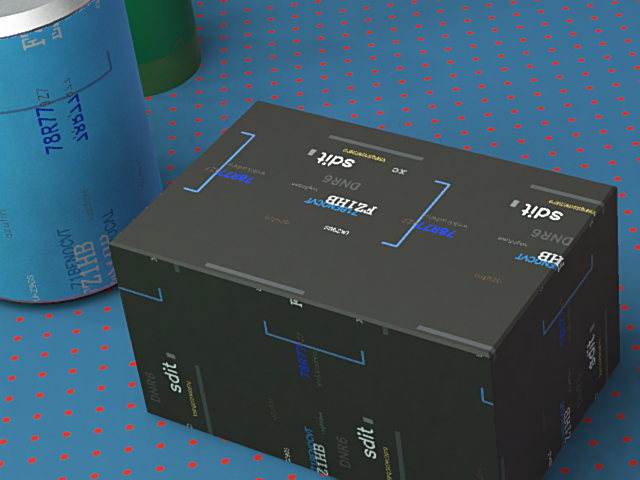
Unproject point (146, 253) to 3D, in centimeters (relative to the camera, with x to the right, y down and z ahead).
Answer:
(-4.9, 0.4, 51.3)

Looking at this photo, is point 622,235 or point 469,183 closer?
point 469,183

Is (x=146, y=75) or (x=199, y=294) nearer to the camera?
(x=199, y=294)

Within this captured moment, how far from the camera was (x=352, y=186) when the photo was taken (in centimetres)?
52.7

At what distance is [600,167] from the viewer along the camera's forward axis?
63.5 centimetres

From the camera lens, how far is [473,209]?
511 mm

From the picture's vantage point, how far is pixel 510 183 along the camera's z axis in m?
0.519

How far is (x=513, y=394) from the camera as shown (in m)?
0.482

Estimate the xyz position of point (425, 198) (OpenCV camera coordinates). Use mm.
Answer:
(30, -12, 518)

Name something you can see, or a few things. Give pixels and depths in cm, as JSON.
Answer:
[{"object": "box", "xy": [373, 301], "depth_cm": 48.4}]

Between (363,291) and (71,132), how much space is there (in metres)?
0.129

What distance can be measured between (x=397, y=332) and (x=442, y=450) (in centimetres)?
4.0

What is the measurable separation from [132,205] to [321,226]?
0.348 ft

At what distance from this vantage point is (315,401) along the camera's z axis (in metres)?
0.511

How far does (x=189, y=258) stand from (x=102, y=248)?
9.5 cm

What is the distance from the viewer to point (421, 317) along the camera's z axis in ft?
1.563

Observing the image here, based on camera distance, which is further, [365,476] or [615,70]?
[615,70]

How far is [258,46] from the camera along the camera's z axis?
2.382ft
